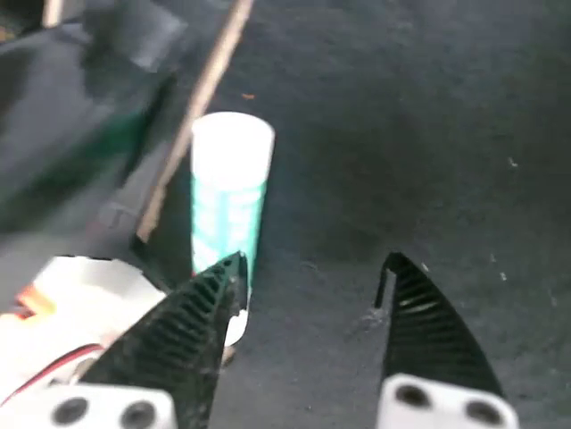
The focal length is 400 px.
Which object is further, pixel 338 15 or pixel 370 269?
pixel 370 269

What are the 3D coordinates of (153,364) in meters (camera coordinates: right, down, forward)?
(-0.028, 0.033, 0.088)

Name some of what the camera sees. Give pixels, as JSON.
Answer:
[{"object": "glue stick", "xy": [228, 192]}]

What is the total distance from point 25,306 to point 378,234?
13.6 centimetres

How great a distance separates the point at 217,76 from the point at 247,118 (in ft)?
0.045

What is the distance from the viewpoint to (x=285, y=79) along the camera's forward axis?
0.107 meters

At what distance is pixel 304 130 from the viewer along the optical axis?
115mm

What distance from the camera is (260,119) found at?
0.376 ft

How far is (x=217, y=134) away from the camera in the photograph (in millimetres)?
115

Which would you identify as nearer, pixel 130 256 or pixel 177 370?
pixel 177 370

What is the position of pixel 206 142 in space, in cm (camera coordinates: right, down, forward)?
(-2.1, -2.0, 11.6)

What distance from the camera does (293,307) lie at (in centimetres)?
15.9

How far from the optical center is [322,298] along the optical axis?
0.154 metres

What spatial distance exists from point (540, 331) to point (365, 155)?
9.8 centimetres

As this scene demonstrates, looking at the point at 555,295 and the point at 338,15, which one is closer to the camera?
the point at 338,15

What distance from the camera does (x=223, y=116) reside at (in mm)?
115

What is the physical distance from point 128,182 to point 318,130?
0.214 feet

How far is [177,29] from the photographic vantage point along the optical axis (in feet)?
0.341
